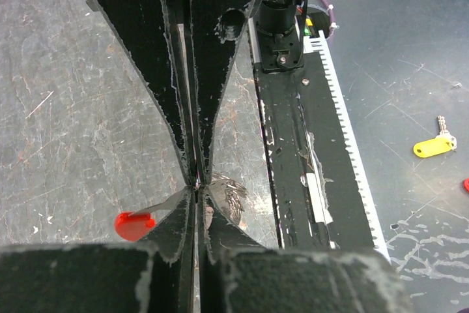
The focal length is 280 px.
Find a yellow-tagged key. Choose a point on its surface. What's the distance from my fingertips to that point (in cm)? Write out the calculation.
Where the fingertips would meet: at (196, 192), depth: about 14.9 cm
Yellow-tagged key: at (436, 146), depth: about 38.6 cm
Forward = object depth - fingertip depth = 38.6 - 14.9 = 23.7 cm
Right of the fingertips: about 32.9 cm
Down from the fingertips: about -3.4 cm
Straight-line distance = sqrt(forward^2 + right^2 + down^2) = sqrt(23.7^2 + 32.9^2 + (-3.4)^2) = 40.7 cm
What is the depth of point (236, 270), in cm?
3.3
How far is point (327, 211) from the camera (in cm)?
37.4
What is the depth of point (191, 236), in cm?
9.0
